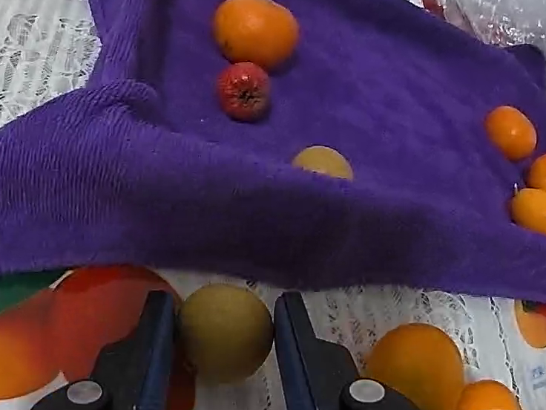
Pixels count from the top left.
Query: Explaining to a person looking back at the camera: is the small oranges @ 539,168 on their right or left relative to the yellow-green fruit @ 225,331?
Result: left
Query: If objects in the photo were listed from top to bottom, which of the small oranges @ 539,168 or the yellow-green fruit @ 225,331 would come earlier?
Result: the small oranges
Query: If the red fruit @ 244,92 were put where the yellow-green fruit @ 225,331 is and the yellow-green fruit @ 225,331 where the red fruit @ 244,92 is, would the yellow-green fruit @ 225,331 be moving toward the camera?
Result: no
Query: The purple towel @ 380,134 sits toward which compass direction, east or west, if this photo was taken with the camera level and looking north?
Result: east
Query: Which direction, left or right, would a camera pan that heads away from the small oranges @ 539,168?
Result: left
